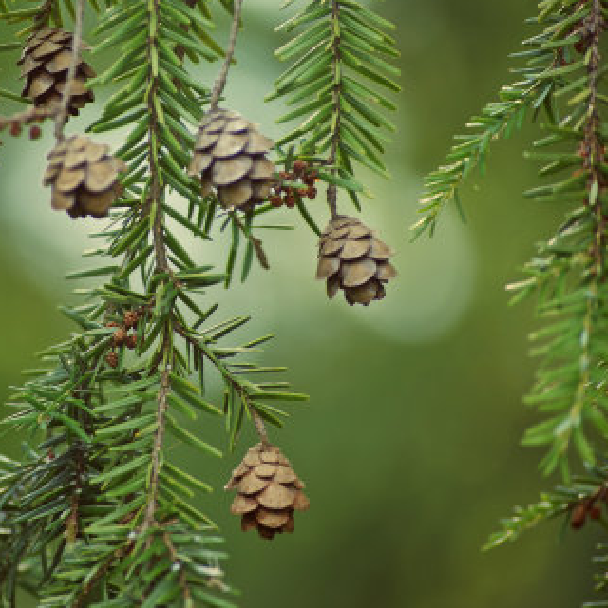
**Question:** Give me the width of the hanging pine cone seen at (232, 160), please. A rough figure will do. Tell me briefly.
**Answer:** Around 0.02 m across.

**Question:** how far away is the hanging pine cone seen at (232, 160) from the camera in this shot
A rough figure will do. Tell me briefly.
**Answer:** About 0.24 m from the camera.

